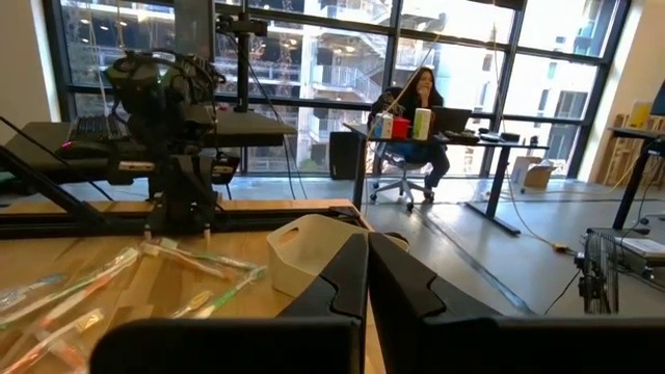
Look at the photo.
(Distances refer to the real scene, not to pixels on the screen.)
- Kindly provide the distance between point column 336, row 22 and point column 370, row 180.
- 5.4 feet
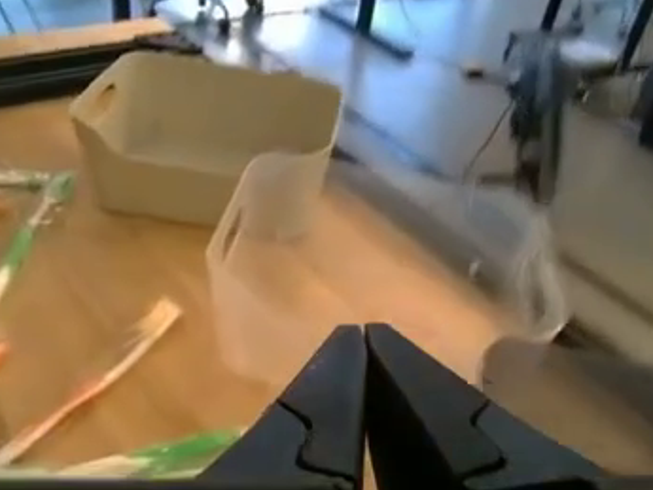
- Kindly provide the distance between point column 326, row 4 and point column 343, row 8.
- 0.4 feet
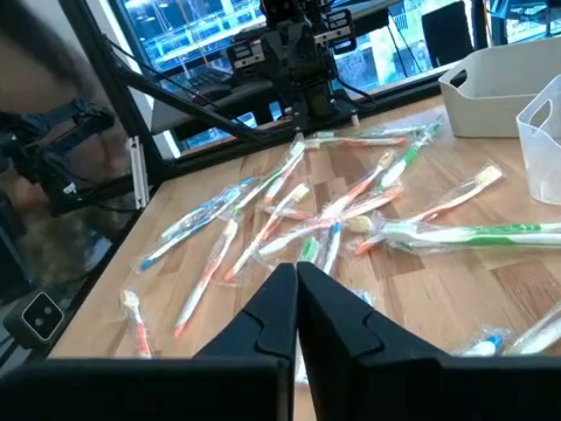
- Kindly provide the distance between point column 222, row 19 and point column 118, row 269.
- 10.9 feet
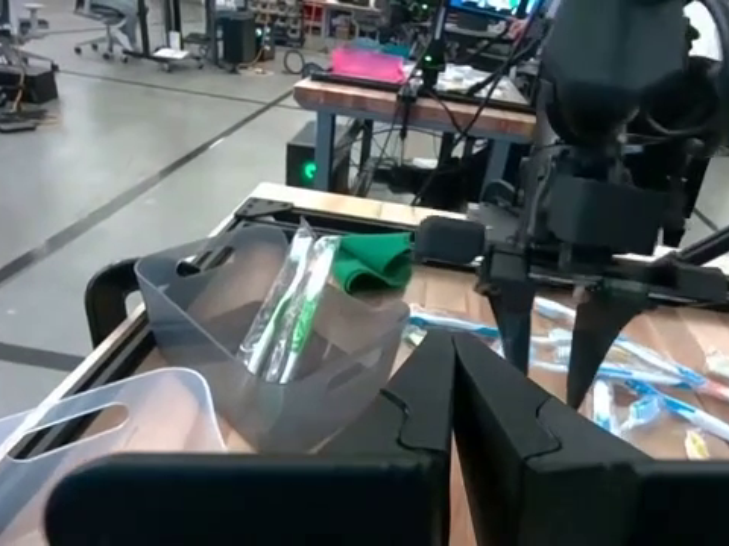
- Kindly provide the distance between point column 453, row 267 and point column 129, row 61.
- 19.8 feet
